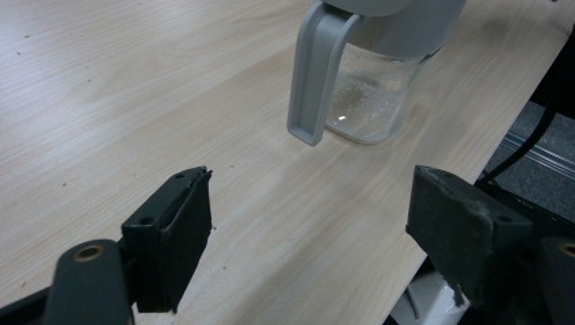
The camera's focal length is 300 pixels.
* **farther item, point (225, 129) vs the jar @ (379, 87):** Point (225, 129)
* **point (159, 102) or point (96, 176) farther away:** Point (159, 102)
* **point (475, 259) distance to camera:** 0.070 meters
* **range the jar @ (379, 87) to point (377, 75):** 0.009 meters
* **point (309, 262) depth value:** 0.155 meters
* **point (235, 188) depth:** 0.181 meters
